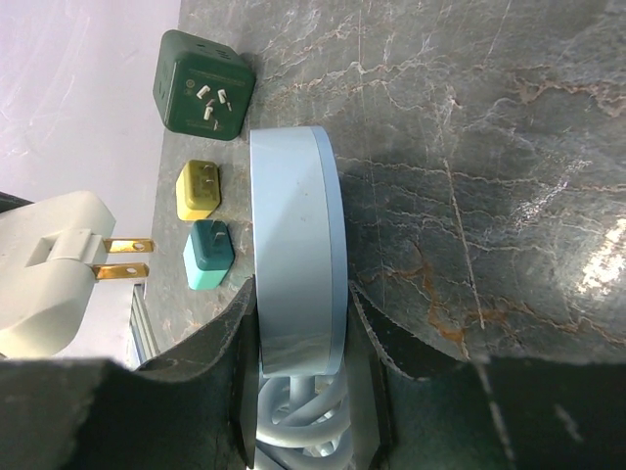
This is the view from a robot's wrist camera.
What direction, left or right, puts the gripper in line with the yellow socket cube at (199, 198)? -> left
I need the approach-axis distance from the fingertips to the yellow socket cube at (199, 198). I need it in cm. -> 14.7 centimeters
